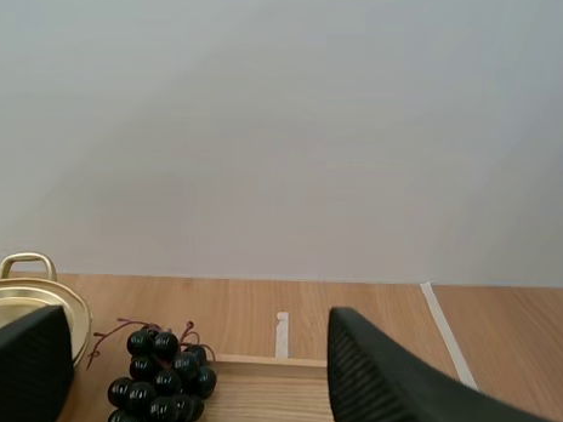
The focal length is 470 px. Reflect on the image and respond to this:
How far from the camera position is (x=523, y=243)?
0.525 meters

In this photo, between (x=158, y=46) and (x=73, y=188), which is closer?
(x=158, y=46)

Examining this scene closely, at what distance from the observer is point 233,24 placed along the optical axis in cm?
42.2

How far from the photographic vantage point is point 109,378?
41.6 cm

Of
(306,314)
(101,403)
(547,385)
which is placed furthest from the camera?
(306,314)

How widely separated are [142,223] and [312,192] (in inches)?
7.58

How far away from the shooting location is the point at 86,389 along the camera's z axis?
1.325 feet

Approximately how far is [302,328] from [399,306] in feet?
0.366

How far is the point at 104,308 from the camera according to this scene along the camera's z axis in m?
0.503

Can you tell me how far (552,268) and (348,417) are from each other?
0.526 metres

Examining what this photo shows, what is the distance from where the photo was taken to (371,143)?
18.70 inches

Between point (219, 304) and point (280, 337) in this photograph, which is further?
point (219, 304)

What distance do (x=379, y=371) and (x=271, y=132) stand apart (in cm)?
40.3

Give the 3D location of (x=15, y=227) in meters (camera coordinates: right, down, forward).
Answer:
(-0.310, 0.019, 0.529)

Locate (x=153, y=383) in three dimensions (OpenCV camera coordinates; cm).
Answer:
(-9.3, 12.6, 34.1)

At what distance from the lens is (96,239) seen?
1.756ft

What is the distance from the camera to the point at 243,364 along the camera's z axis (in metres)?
0.408

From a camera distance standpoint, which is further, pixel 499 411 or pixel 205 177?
pixel 205 177

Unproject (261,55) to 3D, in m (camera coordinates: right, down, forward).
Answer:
(-0.019, -0.145, 0.435)

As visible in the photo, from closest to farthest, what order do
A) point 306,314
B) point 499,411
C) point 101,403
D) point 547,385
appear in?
point 499,411 < point 101,403 < point 547,385 < point 306,314

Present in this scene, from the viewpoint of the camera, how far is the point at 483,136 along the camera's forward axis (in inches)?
18.49

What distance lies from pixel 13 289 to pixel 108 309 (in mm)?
111
